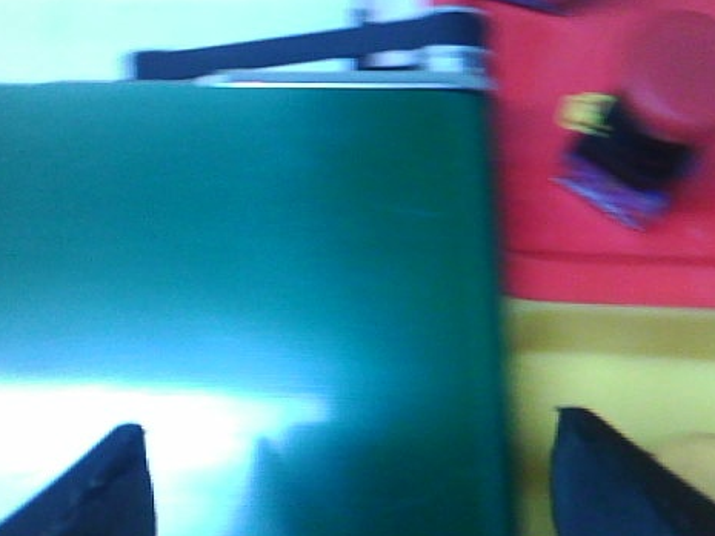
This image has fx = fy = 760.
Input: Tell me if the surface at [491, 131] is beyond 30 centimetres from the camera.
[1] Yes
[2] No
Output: [2] No
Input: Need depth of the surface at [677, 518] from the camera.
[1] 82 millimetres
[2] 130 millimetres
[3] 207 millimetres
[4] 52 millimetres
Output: [1] 82 millimetres
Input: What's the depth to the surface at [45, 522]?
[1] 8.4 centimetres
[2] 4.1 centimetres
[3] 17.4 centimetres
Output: [1] 8.4 centimetres
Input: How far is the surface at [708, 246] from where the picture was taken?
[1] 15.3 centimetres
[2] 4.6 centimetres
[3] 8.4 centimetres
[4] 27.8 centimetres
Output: [4] 27.8 centimetres
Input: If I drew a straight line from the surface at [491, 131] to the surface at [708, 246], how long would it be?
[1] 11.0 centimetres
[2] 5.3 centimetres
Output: [1] 11.0 centimetres
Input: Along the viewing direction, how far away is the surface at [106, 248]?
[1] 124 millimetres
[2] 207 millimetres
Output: [2] 207 millimetres
